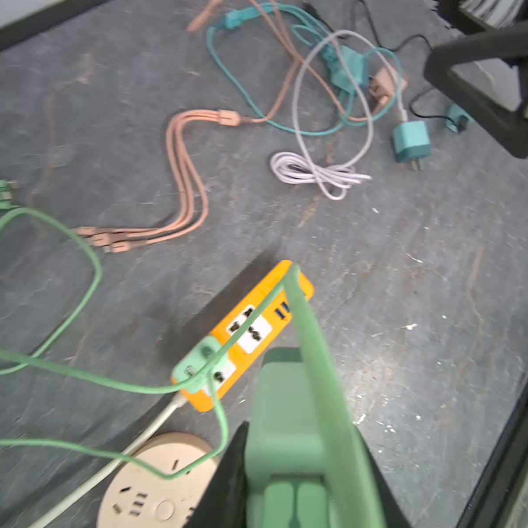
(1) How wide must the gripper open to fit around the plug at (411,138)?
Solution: Close to 49 mm.
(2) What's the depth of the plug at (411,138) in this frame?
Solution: I'd say 399 mm.
